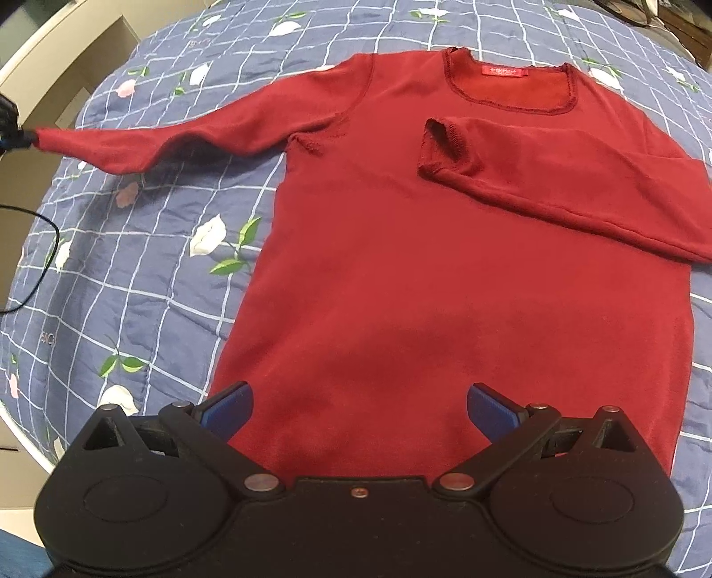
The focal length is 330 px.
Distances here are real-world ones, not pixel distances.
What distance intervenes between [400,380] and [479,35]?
0.454m

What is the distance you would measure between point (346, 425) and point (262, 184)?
23.6 centimetres

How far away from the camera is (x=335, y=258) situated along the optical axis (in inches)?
9.85

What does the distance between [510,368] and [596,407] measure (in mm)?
75

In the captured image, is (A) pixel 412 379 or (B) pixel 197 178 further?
(B) pixel 197 178

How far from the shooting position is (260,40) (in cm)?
40.1

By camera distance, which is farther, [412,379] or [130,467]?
[412,379]

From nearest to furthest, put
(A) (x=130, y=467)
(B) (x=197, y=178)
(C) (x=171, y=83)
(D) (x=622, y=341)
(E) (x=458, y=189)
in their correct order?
(A) (x=130, y=467)
(D) (x=622, y=341)
(E) (x=458, y=189)
(B) (x=197, y=178)
(C) (x=171, y=83)

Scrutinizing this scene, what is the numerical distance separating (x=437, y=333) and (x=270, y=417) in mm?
130

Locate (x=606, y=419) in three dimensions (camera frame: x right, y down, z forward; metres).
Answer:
(0.071, 0.033, 0.072)

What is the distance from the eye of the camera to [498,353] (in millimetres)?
206

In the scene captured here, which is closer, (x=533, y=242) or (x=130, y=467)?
(x=130, y=467)

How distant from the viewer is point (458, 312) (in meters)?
0.216

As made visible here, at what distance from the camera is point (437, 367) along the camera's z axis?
0.690ft

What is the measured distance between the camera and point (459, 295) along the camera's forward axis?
8.65 inches

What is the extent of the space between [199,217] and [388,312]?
0.225 m

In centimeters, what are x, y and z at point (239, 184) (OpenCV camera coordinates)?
(-12.4, -12.5, 31.1)

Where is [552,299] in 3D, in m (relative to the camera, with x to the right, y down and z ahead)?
(0.137, -0.004, 0.209)

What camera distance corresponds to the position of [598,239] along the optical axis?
22.0cm

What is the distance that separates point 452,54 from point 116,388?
1.724ft

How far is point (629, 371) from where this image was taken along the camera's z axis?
183 millimetres

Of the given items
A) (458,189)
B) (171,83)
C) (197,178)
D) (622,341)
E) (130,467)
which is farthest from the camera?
(171,83)

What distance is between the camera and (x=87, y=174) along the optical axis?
406mm
